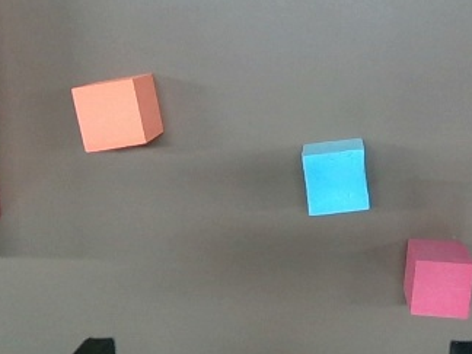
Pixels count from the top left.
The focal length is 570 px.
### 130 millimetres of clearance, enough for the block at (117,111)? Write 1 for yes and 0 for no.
1

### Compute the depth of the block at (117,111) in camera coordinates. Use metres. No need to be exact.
0.53 metres

